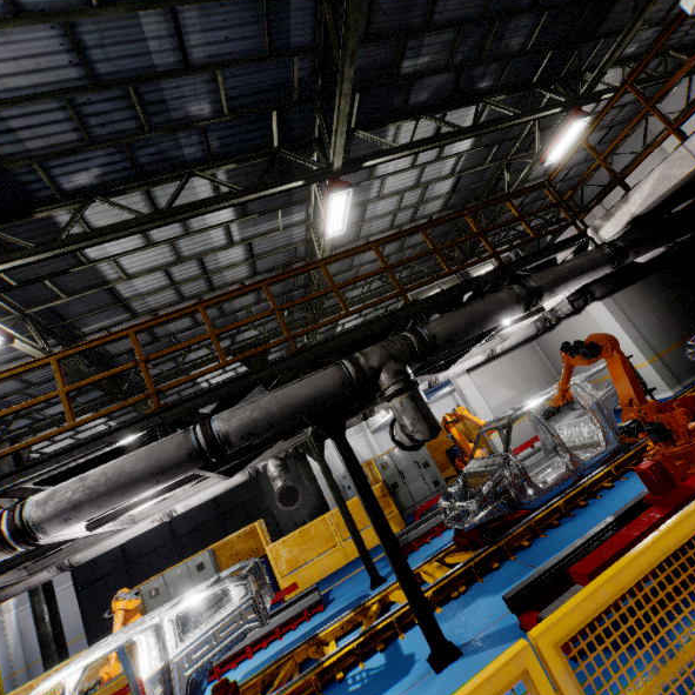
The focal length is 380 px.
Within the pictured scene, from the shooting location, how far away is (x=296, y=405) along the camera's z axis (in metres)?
4.73

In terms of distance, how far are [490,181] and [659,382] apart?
8.78 m

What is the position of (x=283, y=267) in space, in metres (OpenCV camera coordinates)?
(-2.14, -2.72, 12.72)

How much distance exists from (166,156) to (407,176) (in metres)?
7.02

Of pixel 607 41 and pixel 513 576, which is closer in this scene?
pixel 513 576

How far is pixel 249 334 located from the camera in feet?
53.6

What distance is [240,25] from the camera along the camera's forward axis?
5.95 metres

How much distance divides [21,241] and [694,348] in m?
15.1

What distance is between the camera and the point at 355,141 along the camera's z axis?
9.27 m

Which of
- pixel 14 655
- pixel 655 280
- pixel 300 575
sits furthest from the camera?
pixel 14 655

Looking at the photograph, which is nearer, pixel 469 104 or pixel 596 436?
pixel 596 436

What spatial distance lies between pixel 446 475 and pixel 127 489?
1254 centimetres

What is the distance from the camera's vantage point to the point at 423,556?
828 centimetres

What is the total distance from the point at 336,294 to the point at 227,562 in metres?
11.1

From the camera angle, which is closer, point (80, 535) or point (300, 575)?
point (80, 535)

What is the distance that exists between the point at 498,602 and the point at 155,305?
36.4 ft

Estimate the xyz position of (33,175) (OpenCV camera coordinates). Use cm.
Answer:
(-545, -299, 655)

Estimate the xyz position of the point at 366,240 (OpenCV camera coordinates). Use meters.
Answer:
(0.71, -3.95, 13.76)

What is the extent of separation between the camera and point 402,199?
12390mm

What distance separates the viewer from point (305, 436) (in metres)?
9.04

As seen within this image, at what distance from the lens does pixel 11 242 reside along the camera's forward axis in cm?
748

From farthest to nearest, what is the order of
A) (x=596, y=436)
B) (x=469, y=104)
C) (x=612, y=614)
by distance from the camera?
(x=469, y=104)
(x=596, y=436)
(x=612, y=614)

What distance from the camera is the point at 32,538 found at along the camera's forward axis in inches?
157
